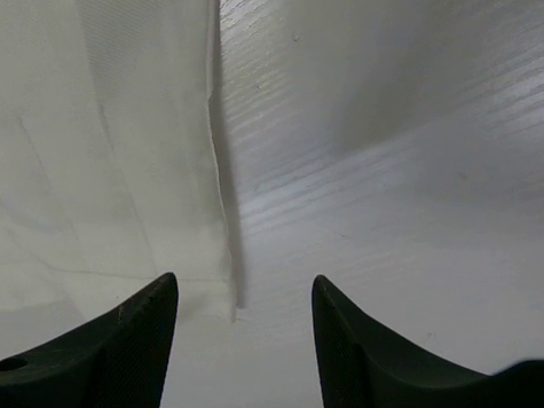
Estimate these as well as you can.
Camera-to-spot at pixel 459,285 range in millimeters?
Approximately 197 mm.
What depth would a depth sensor at the camera report for the spot at pixel 488,323 in millimeters?
Approximately 206 mm.
How much distance lies between the spot at pixel 536,38 and the spot at pixel 359,374, point to point in millimeters?
Approximately 122 mm.
Is it the case that the spot at pixel 536,38 lies farther from the camera than the spot at pixel 352,271? Yes or no?
No.
